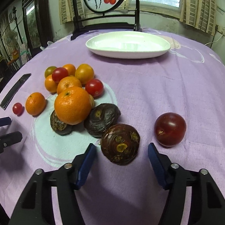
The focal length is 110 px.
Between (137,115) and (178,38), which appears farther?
(178,38)

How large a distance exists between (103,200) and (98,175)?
0.03 meters

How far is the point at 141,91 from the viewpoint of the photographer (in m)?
0.17

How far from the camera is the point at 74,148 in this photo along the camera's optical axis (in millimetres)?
125

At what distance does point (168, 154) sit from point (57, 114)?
137mm

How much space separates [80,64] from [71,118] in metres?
0.20

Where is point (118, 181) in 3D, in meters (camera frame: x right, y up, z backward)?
(0.005, -0.074, -0.098)

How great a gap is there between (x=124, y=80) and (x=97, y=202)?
0.19m

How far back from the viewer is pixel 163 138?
0.10 metres

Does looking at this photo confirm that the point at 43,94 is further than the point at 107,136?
Yes

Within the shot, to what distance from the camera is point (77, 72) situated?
17.6 centimetres

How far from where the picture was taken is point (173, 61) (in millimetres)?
226

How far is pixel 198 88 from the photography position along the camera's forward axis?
0.16 m

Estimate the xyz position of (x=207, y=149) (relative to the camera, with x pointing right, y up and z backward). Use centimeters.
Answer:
(12.7, -4.9, -9.5)

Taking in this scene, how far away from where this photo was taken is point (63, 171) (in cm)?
6.8

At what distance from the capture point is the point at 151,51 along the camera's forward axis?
0.623ft
